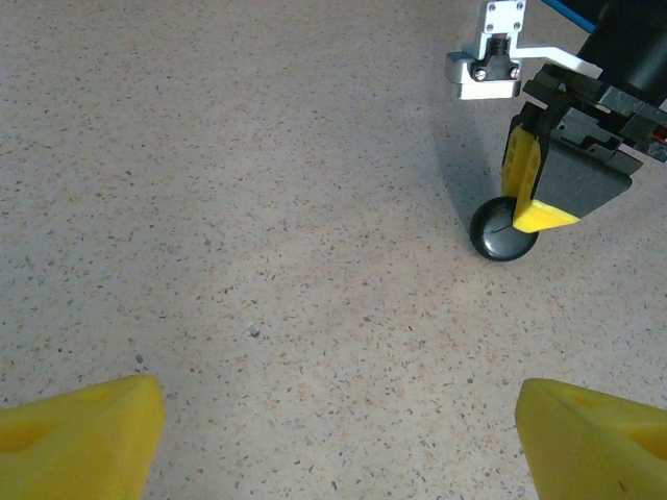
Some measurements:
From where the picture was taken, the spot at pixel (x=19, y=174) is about 27.5 cm away.
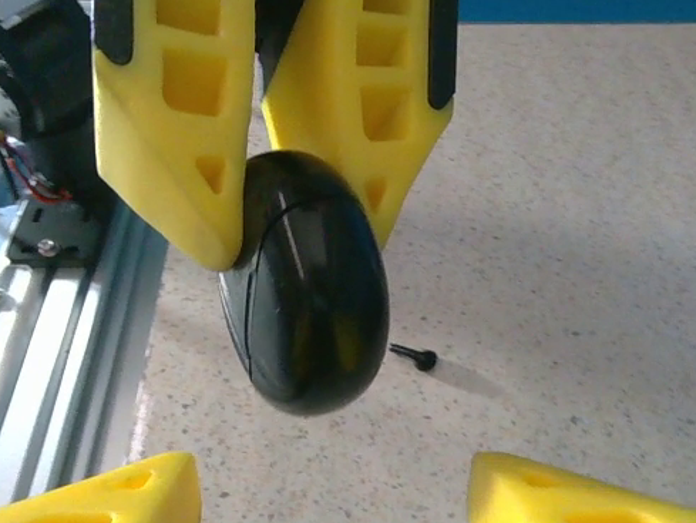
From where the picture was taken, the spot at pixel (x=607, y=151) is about 50.8 cm away.
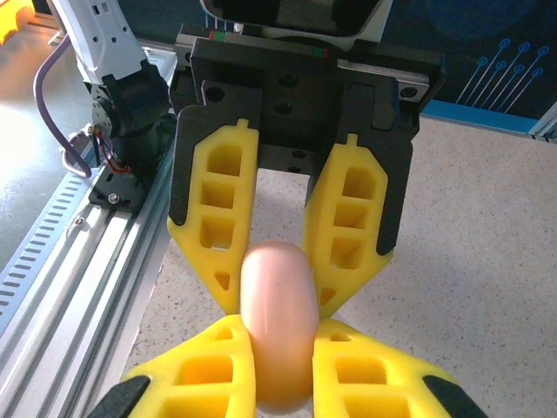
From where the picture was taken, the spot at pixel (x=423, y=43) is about 64.8 cm away.
